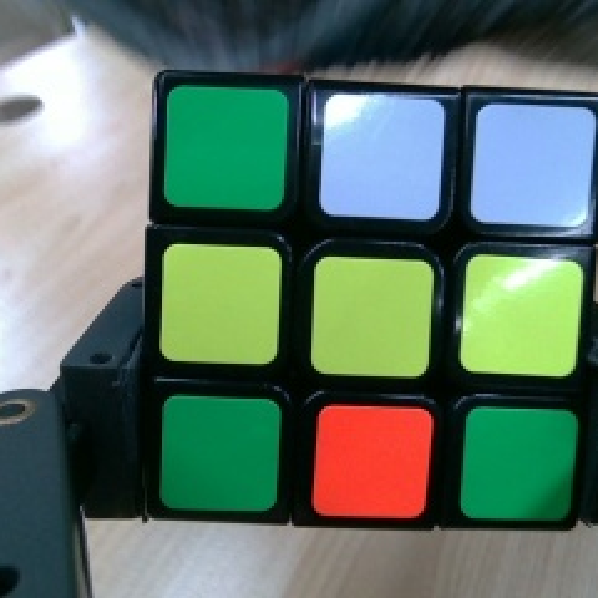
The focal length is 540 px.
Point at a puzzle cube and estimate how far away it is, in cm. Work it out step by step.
Position in the image: (374, 300)
Endpoints: (359, 525), (383, 82)
Size in the image = sqrt((383 - 359)^2 + (525 - 82)^2) = 444 px
Physical size ≈ 6.3 cm
Distance = focal length * physical size / size in the image = 540 * 6.3 / 444 = 7.7 cm
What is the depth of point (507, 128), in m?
0.07
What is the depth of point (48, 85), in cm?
44.7
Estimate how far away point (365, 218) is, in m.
0.07
